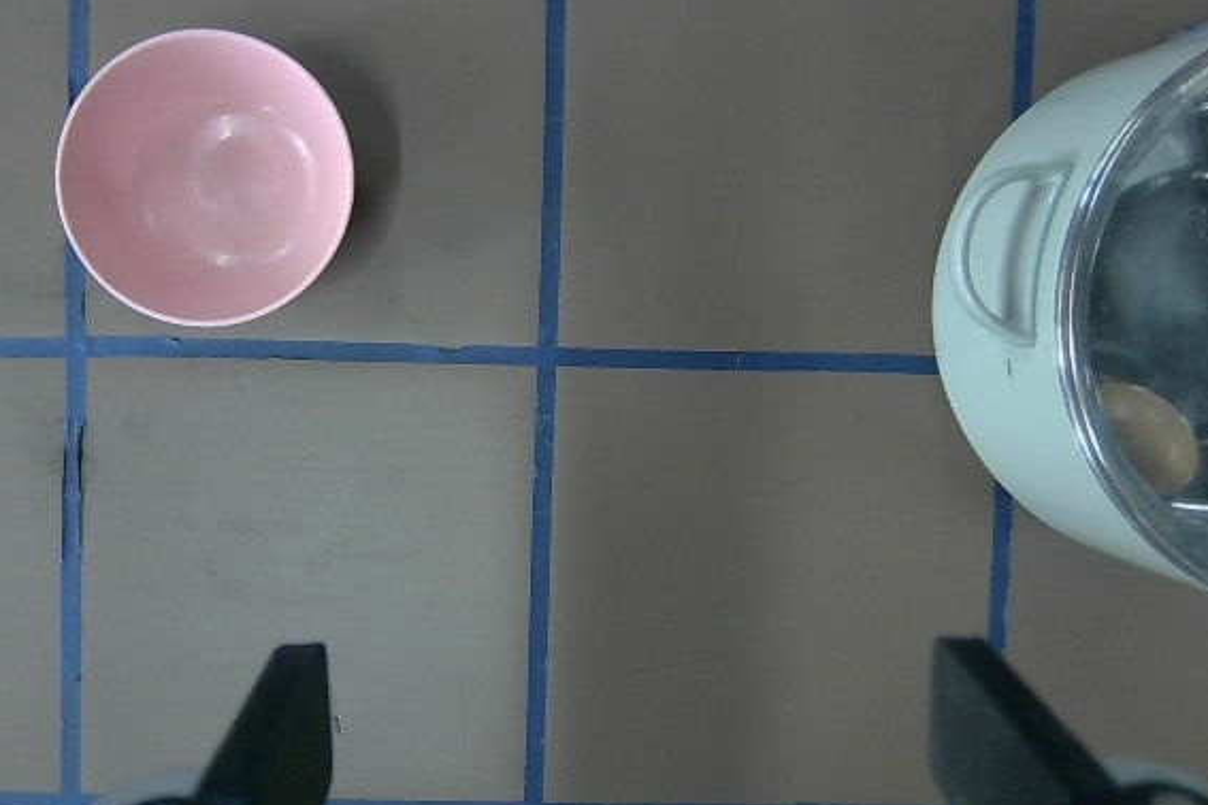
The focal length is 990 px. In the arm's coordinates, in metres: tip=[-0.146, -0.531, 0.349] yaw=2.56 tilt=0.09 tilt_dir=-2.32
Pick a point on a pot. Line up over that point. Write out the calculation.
Pot: pixel (1079, 275)
Where the gripper would land: (562, 408)
Offset right in the image ≈ 0.193 m
Offset up in the image ≈ 0.065 m
Image right, in the arm's axes = (cos(yaw), sin(yaw)) = (cos(2.56), sin(2.56)) = (-0.836, 0.549)
Image up, in the arm's axes = (-sin(yaw), cos(yaw)) = (-0.549, -0.836)
Move = offset right × image right + offset up × image up = 0.193 × (-0.836, 0.549) + 0.065 × (-0.549, -0.836) = (-0.197, 0.052) m
New position = tip + move = (-0.146, -0.531) + (-0.197, 0.052) = (-0.343, -0.479) m
Length of the move = √((-0.197)² + 0.052²) = 0.204 m
Already lined up (within 0.02 m)? 0.204 ≥ 0.02, so no
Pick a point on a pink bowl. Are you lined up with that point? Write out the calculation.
Pink bowl: pixel (203, 177)
Where the gripper would land: (562, 408)
Offset right in the image ≈ -0.180 m
Offset up in the image ≈ 0.119 m
Image right, in the arm's axes = (cos(yaw), sin(yaw)) = (cos(2.56), sin(2.56)) = (-0.836, 0.549)
Image up, in the arm's axes = (-sin(yaw), cos(yaw)) = (-0.549, -0.836)
Move = offset right × image right + offset up × image up = -0.180 × (-0.836, 0.549) + 0.119 × (-0.549, -0.836) = (0.085, -0.198) m
New position = tip + move = (-0.146, -0.531) + (0.085, -0.198) = (-0.061, -0.729) m
Length of the move = √(0.085² + (-0.198)²) = 0.215 m
Lined up (within 0.02 m)? 0.215 ≥ 0.02, so no
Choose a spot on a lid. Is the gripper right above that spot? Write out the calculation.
Lid: pixel (1140, 280)
Where the gripper would land: (562, 408)
Offset right in the image ≈ 0.280 m
Offset up in the image ≈ 0.063 m
Image right, in the arm's axes = (cos(yaw), sin(yaw)) = (cos(2.56), sin(2.56)) = (-0.836, 0.549)
Image up, in the arm's axes = (-sin(yaw), cos(yaw)) = (-0.549, -0.836)
Move = offset right × image right + offset up × image up = 0.280 × (-0.836, 0.549) + 0.063 × (-0.549, -0.836) = (-0.269, 0.101) m
New position = tip + move = (-0.146, -0.531) + (-0.269, 0.101) = (-0.415, -0.430) m
Length of the move = √((-0.269)² + 0.101²) = 0.287 m
Lined up (within 0.02 m)? 0.287 ≥ 0.02, so no
